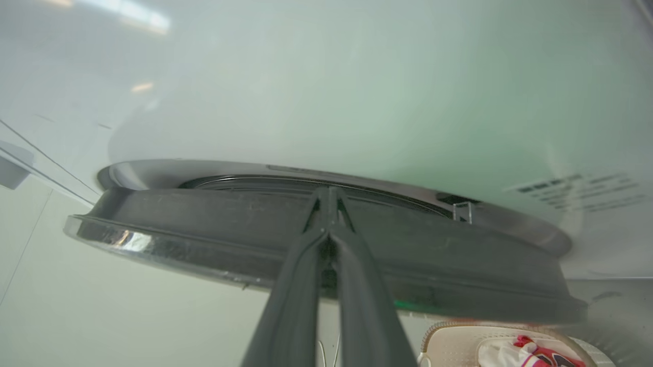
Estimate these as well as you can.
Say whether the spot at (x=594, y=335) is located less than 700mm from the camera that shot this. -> yep
